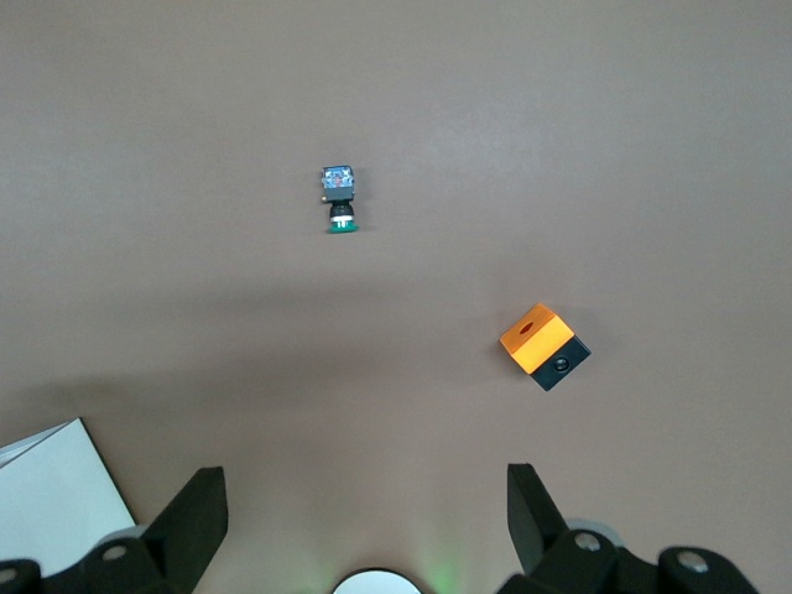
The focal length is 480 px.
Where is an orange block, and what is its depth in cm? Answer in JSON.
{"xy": [532, 340], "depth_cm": 55.9}
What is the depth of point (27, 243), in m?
0.618
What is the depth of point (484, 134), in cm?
58.6
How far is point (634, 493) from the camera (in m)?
0.680
